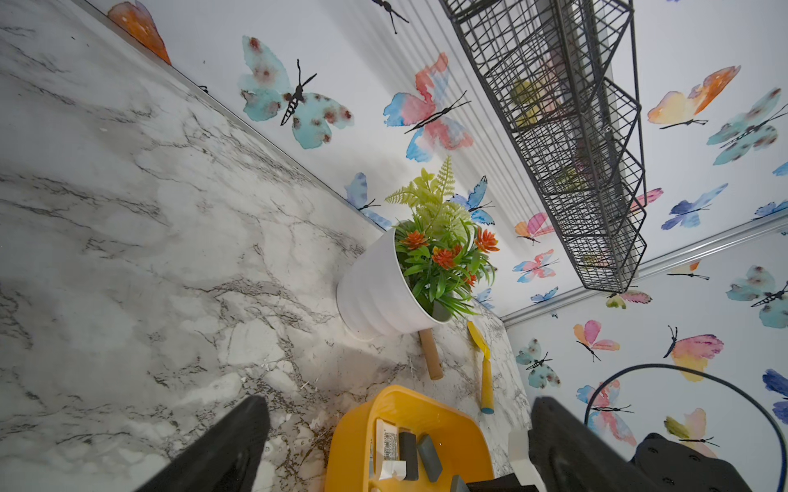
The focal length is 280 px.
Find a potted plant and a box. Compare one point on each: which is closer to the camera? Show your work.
Potted plant: pixel (374, 294), depth ≈ 31.1 cm
Box: pixel (353, 435), depth ≈ 24.0 cm
Comparison: 24.0 < 31.1
Closer: box
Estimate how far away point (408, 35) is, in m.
0.34
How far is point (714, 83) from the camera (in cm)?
42.9
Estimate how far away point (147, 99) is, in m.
0.27
